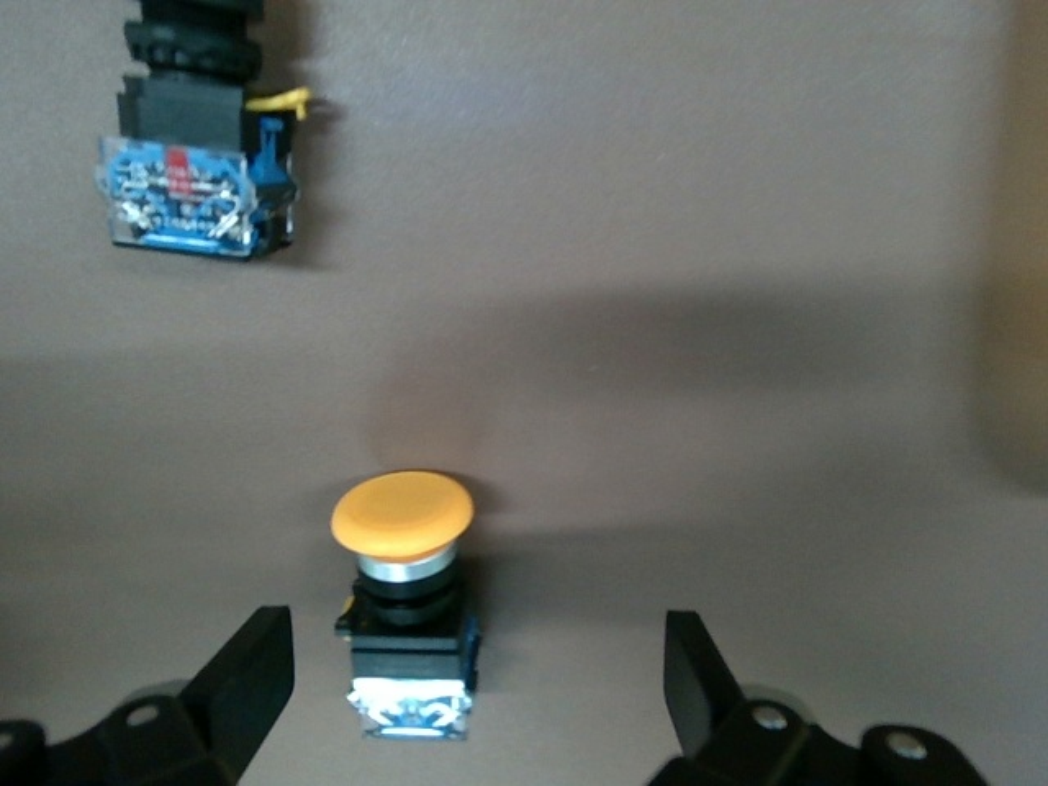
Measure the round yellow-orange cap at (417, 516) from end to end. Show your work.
Physical size ≈ 3.8 cm
Edge pixels: (333, 516), (472, 516)
Apparent size = 472 - 333 = 139 px
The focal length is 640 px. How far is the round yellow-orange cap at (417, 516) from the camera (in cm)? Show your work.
Distance from the camera = focal length * physical size / apparent size = 640 * 3.8 / 139 = 17.5 cm
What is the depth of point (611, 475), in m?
0.194
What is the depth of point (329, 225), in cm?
17.5
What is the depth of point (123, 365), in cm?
18.8
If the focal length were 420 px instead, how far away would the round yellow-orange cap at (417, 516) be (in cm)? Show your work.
Distance from the camera = focal length * physical size / apparent size = 420 * 3.8 / 139 = 11.5 cm
